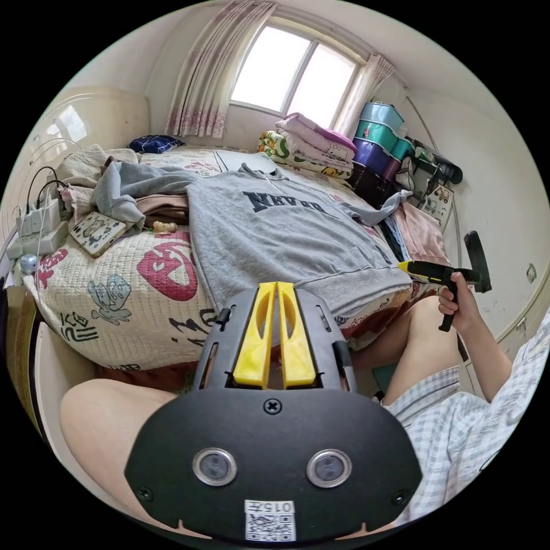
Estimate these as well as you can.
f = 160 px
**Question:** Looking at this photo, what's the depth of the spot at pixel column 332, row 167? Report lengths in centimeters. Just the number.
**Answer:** 154.2

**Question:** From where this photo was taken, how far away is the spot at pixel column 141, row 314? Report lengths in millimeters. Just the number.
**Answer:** 222

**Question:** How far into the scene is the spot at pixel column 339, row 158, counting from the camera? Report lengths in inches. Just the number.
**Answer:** 58.1

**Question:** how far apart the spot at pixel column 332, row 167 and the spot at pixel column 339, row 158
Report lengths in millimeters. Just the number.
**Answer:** 136

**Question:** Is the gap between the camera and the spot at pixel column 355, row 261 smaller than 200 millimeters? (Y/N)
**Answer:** N

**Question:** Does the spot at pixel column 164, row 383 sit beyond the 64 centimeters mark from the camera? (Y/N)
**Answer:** N

